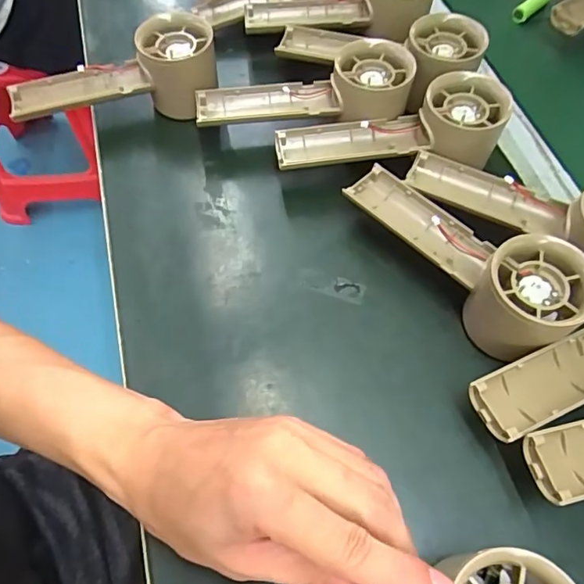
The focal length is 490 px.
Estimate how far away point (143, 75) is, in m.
0.35
